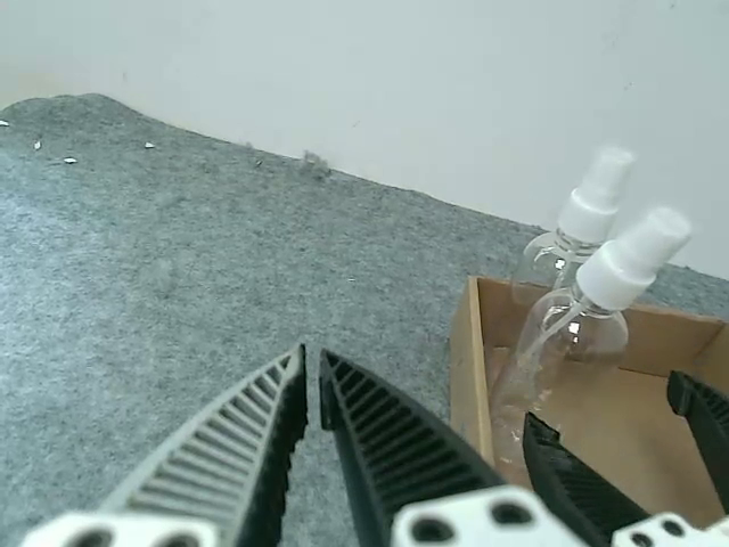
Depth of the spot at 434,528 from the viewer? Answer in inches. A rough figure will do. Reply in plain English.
The spot at 434,528 appears at a camera distance of 3 in.

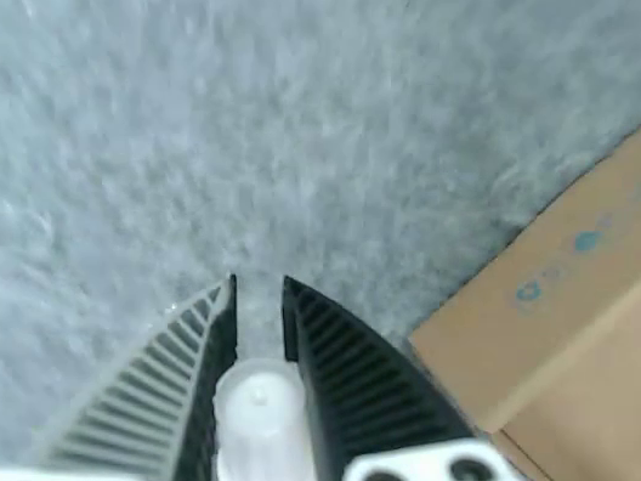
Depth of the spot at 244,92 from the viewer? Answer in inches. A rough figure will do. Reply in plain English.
The spot at 244,92 appears at a camera distance of 6 in.

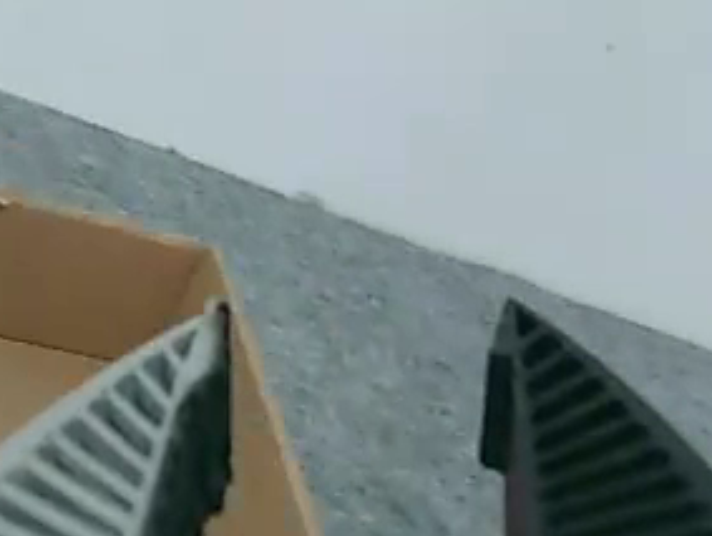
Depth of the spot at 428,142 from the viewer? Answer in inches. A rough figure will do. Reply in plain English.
The spot at 428,142 appears at a camera distance of 25 in.

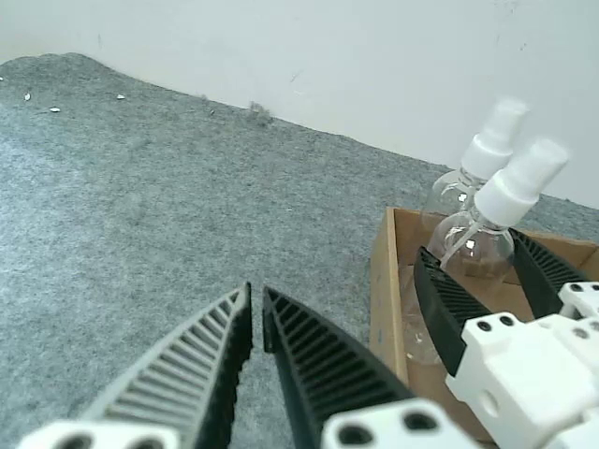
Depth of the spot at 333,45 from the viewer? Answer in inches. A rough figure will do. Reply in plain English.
The spot at 333,45 appears at a camera distance of 19 in.

